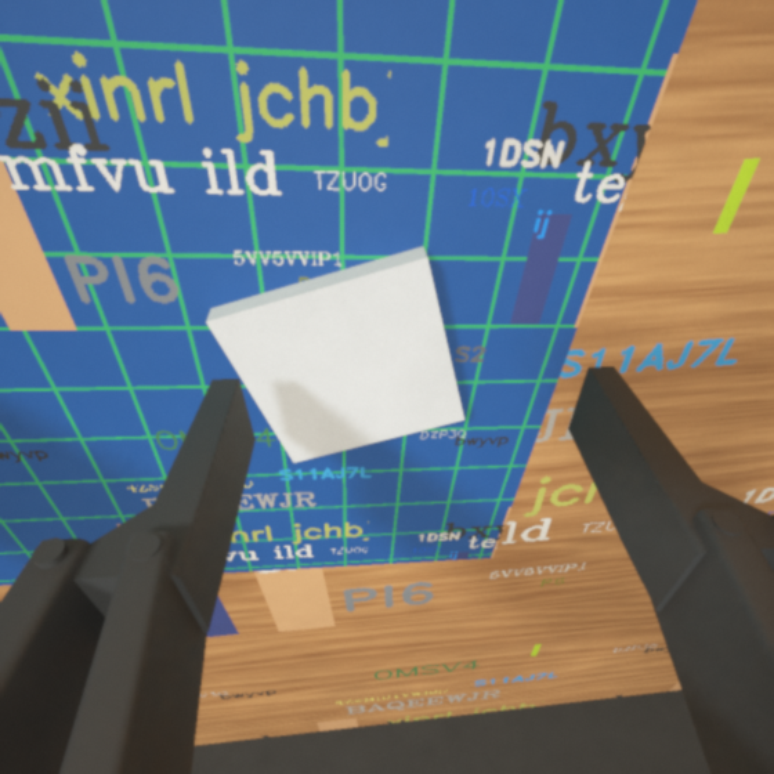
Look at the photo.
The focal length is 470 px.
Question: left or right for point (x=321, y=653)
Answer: The answer is left.

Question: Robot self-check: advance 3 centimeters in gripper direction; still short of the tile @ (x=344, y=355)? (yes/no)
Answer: no

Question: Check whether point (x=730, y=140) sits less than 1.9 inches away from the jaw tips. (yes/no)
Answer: no

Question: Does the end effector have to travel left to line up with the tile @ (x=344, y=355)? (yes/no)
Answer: yes

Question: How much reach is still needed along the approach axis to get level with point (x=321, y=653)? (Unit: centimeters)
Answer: Looks like 2 centimeters.

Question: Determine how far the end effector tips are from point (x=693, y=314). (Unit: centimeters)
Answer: Roughly 9 centimeters.

